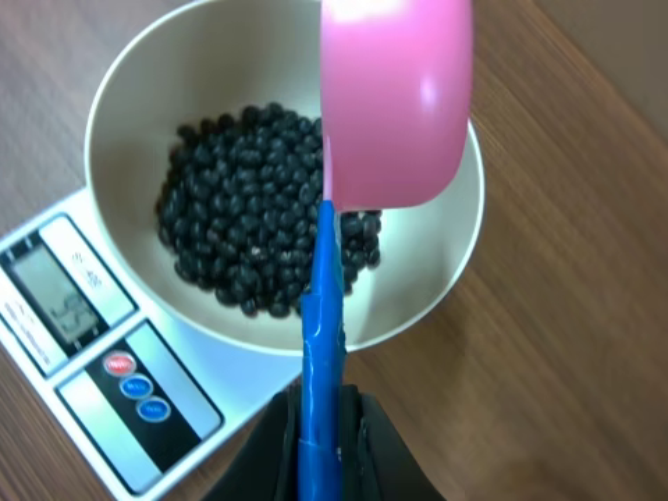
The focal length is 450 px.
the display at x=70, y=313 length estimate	2 inches
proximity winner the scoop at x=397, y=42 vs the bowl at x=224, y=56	the scoop
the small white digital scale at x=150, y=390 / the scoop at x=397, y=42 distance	8 inches
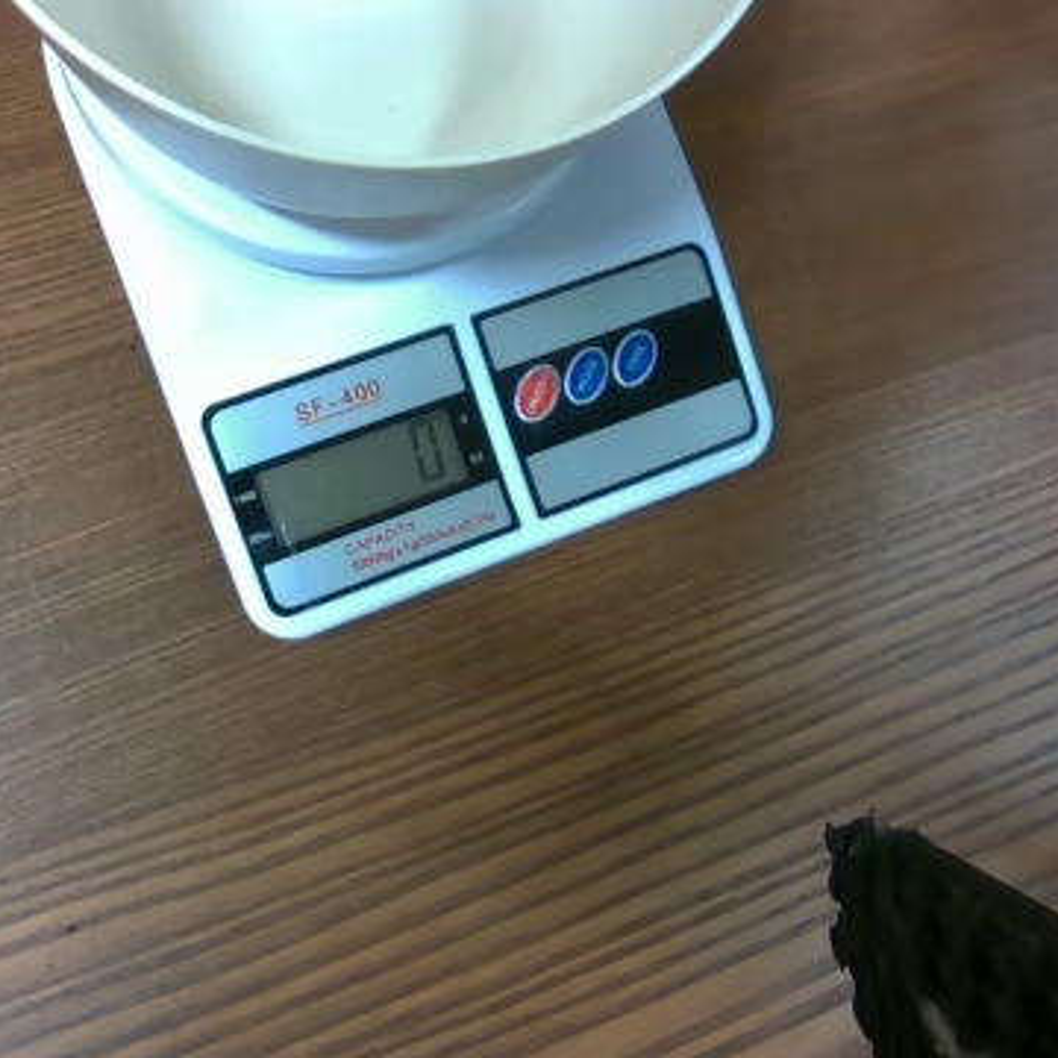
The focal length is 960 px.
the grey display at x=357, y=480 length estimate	2 inches
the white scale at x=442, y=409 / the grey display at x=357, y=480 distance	1 inch
